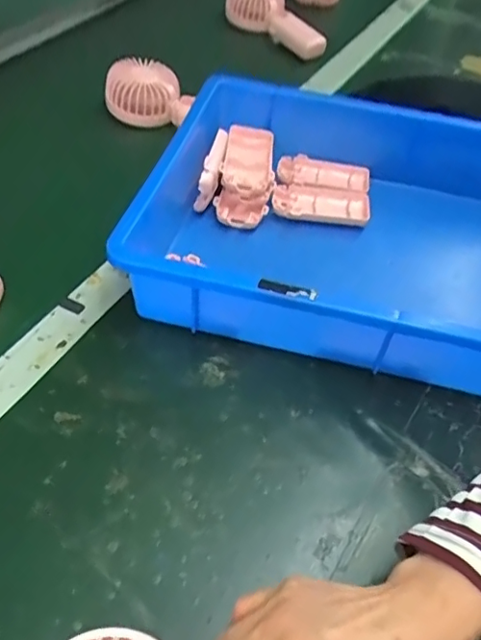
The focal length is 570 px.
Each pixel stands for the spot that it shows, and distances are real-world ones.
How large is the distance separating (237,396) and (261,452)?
0.172 feet

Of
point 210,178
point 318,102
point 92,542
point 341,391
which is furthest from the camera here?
point 318,102

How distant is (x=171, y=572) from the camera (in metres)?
0.350

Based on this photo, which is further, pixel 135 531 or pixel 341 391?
pixel 341 391

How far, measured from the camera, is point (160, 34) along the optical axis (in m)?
0.900

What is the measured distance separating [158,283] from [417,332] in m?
0.192

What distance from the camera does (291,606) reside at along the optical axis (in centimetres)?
25.3

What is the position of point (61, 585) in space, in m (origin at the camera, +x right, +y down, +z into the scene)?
(-0.110, 0.164, 0.338)

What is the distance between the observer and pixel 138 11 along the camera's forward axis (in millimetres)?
875

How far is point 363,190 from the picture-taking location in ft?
1.994

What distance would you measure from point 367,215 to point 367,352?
0.608ft

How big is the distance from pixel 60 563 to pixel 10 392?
144mm

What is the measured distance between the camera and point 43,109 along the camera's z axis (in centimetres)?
73.7

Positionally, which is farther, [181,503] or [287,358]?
[287,358]

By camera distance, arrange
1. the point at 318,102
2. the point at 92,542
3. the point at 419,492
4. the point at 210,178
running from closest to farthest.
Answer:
1. the point at 92,542
2. the point at 419,492
3. the point at 210,178
4. the point at 318,102

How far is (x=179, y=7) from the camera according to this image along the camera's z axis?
892 mm

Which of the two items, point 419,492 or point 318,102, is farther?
point 318,102

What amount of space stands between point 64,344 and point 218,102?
0.961ft

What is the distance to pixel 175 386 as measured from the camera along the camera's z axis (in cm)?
44.7

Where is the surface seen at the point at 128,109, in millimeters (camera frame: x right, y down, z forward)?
(-133, -248, 702)

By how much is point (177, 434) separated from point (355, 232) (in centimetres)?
29.6

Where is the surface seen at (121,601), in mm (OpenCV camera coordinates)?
(-73, 172, 335)

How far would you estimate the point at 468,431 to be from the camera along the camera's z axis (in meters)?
0.438
